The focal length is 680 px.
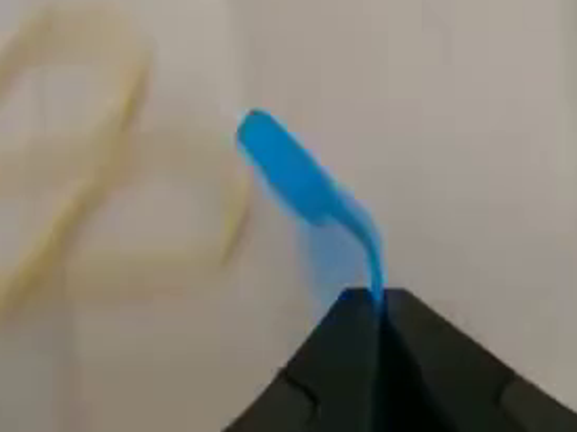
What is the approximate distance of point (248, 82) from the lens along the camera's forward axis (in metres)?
0.164

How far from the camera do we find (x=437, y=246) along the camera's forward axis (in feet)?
0.545

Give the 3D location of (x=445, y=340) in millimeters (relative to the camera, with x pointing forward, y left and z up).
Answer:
(83, -19, -15)

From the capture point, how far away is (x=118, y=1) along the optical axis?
16.1 centimetres

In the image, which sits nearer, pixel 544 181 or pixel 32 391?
pixel 32 391

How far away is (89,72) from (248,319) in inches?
2.66

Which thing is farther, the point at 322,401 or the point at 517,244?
the point at 517,244

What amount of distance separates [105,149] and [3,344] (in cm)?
4.7

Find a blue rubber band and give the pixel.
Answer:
[298, 179]

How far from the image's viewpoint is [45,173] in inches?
6.05

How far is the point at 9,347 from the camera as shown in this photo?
0.148 metres

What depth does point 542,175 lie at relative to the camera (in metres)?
0.173

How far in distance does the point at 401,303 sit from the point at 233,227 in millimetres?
68

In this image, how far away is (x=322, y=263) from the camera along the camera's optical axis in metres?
0.161

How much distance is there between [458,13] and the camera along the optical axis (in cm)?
17.5

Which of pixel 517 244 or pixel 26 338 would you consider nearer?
pixel 26 338

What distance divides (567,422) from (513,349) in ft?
0.353

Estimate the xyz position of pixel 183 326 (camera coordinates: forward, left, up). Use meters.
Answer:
(0.154, 0.023, -0.025)
